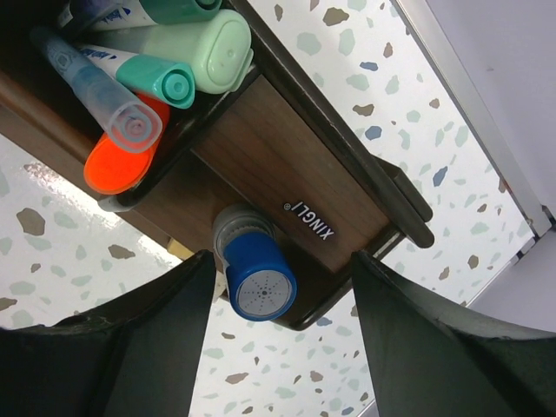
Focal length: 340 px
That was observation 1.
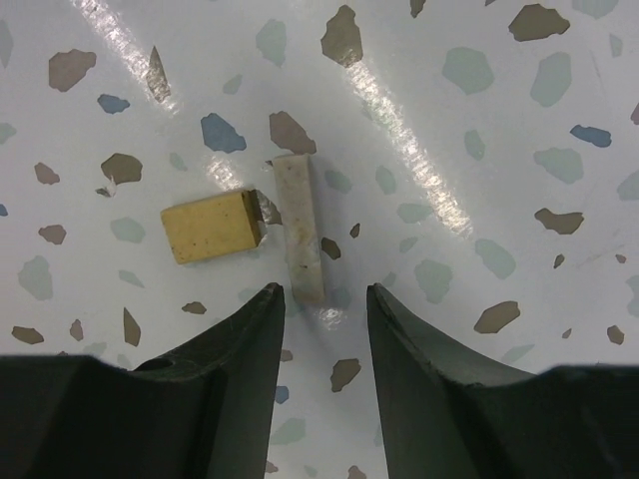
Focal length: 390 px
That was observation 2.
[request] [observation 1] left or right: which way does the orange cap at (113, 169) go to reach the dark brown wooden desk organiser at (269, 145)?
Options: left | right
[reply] right
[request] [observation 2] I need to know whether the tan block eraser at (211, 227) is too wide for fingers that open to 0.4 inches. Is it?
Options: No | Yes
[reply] Yes
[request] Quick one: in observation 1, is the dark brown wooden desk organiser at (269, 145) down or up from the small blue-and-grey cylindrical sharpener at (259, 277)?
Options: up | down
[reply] up
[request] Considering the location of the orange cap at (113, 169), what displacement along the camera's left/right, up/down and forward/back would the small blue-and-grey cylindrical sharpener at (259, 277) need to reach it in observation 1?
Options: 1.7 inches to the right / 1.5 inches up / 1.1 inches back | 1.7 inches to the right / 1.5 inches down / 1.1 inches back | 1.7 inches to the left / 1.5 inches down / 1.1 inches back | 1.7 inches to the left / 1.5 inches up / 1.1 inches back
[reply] 1.7 inches to the left / 1.5 inches up / 1.1 inches back
